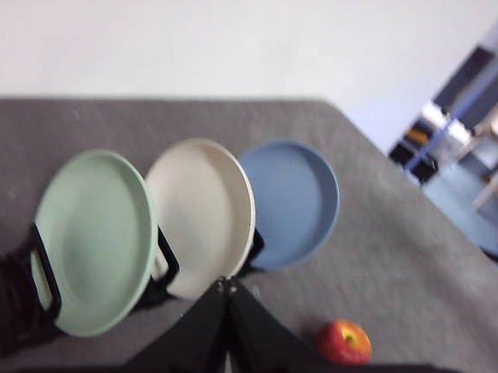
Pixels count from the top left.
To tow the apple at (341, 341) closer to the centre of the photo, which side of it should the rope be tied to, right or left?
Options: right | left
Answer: left
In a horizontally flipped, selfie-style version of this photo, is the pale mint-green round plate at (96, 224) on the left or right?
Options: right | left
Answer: right
